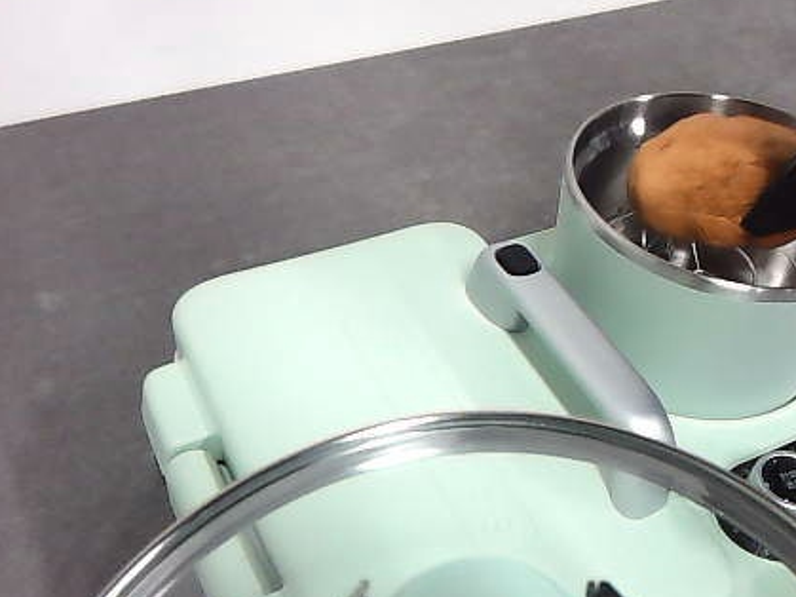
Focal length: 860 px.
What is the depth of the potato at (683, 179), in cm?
40.3
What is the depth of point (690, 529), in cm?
34.4
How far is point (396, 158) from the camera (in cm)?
64.3
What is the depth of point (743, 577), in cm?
36.2
